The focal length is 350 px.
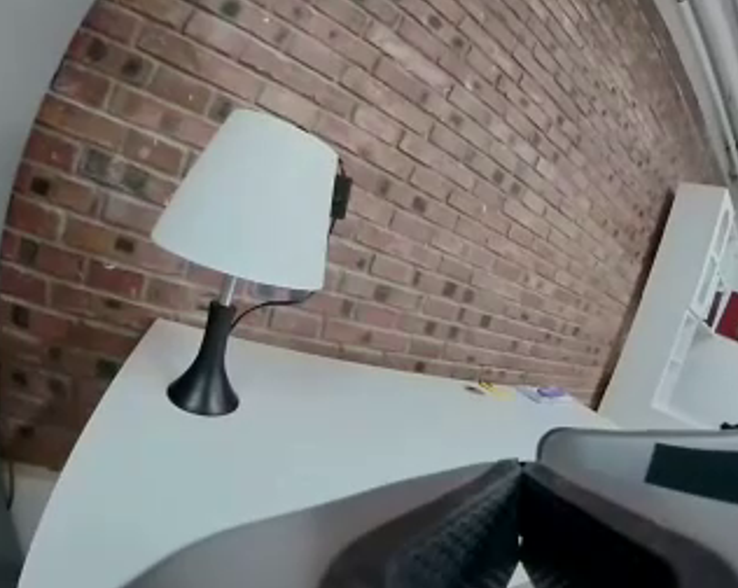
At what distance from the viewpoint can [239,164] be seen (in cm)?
38.6

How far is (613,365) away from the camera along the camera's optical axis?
1543mm

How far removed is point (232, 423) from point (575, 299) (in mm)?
1243

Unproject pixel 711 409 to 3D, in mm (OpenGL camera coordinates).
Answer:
(2108, -815, -1507)

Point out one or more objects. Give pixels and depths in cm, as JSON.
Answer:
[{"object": "lamp", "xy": [248, 218], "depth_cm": 38.4}, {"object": "desk", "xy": [309, 442], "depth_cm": 49.8}]

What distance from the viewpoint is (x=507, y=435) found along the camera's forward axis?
0.679 m

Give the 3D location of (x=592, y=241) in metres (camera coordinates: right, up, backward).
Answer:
(0.851, 0.213, -1.187)

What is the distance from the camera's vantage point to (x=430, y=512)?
7.6cm

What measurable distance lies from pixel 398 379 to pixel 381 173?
476mm

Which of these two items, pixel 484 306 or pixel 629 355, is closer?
pixel 484 306

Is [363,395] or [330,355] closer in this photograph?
[363,395]

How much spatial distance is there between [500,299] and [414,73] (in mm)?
693

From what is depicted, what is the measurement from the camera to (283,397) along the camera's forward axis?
601 mm

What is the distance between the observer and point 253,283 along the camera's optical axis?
77.3 centimetres

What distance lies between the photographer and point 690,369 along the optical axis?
168.0 cm

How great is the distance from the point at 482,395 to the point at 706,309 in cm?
145.3

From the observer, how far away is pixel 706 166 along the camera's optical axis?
1523 millimetres

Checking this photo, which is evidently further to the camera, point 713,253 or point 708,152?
point 708,152
